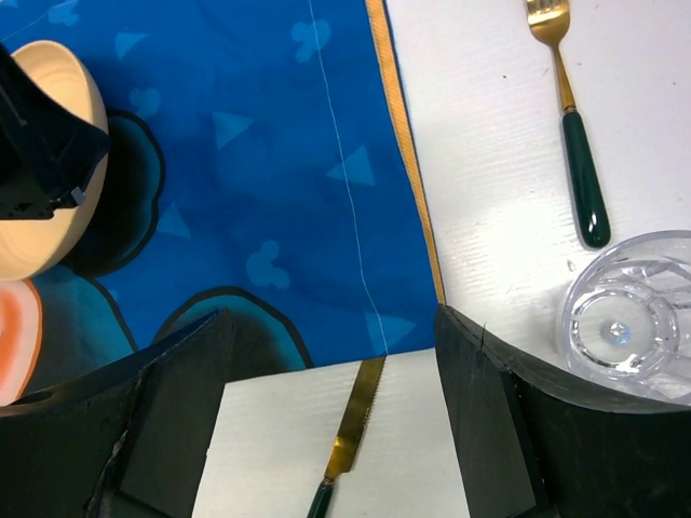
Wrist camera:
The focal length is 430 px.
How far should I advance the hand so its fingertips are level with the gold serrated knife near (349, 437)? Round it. About 1 cm.
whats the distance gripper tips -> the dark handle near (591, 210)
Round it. About 18 cm.
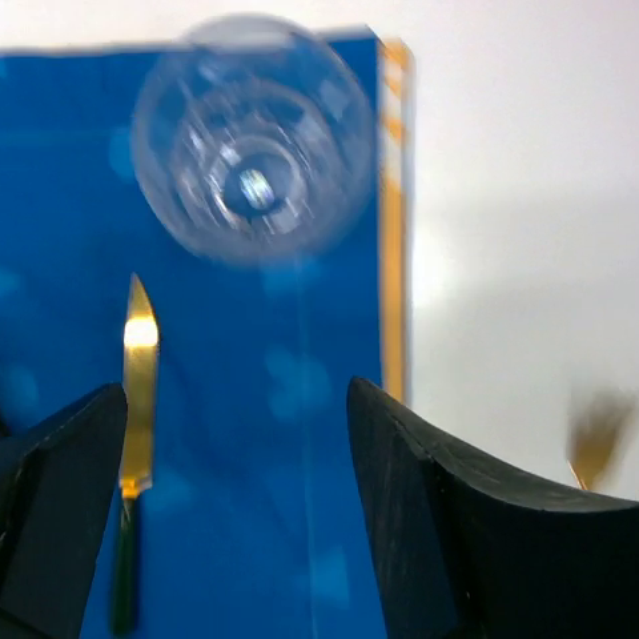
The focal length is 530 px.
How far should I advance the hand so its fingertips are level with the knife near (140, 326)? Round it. About 9 cm.
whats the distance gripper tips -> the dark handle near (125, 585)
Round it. About 19 cm.
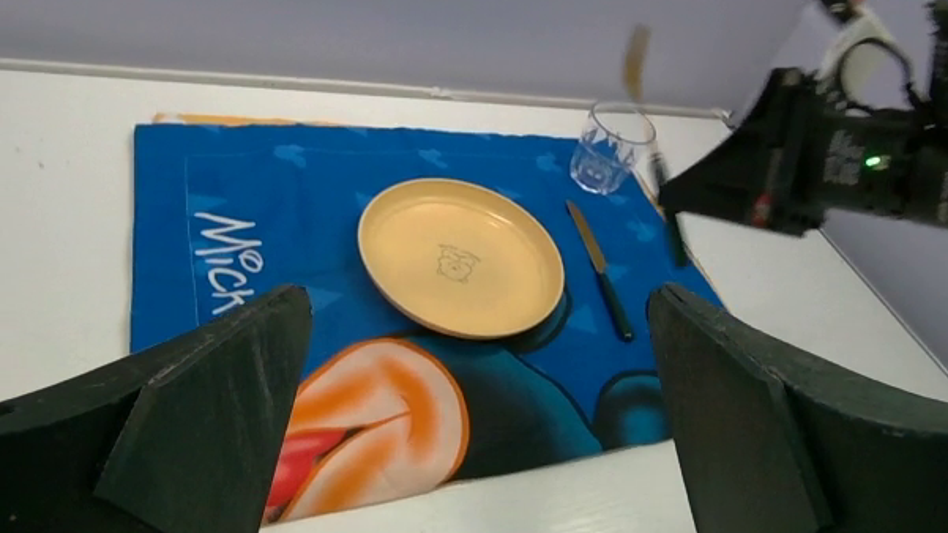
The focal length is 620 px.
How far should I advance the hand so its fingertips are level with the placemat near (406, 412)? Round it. About 10 cm.
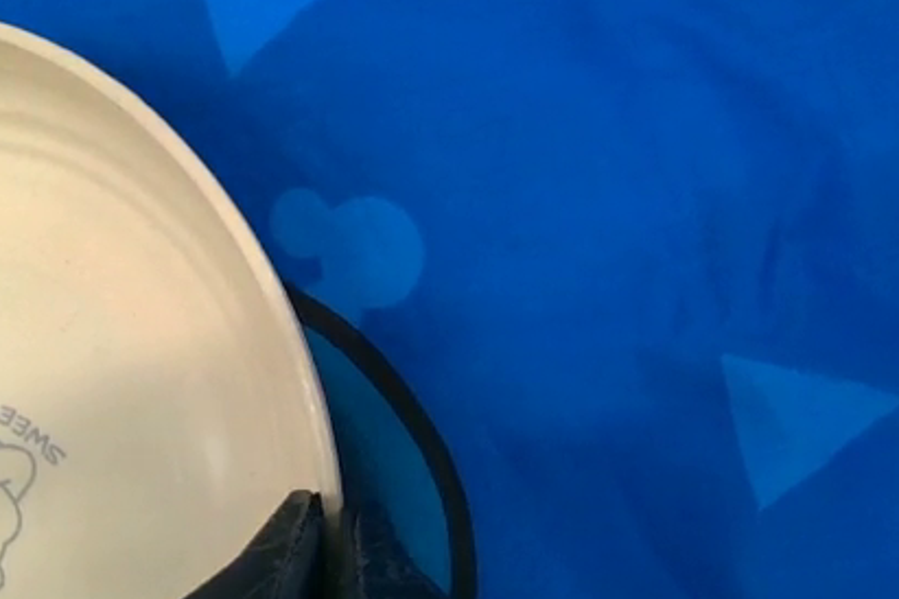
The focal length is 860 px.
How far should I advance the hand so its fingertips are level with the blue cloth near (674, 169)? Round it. About 7 cm.
